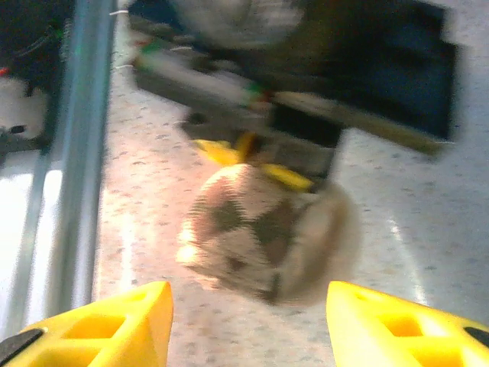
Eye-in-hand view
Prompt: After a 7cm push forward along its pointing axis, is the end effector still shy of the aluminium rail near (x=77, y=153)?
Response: yes

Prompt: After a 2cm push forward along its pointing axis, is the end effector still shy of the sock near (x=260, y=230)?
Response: yes

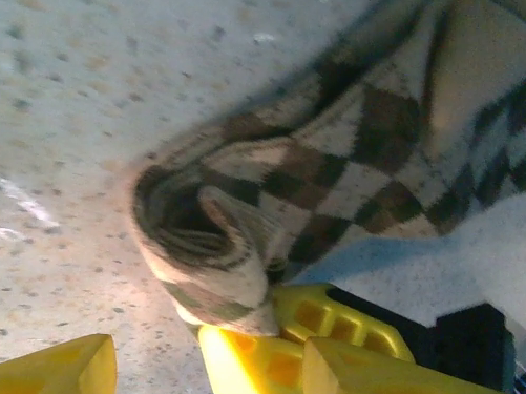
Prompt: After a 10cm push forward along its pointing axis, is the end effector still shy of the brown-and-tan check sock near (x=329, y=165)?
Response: no

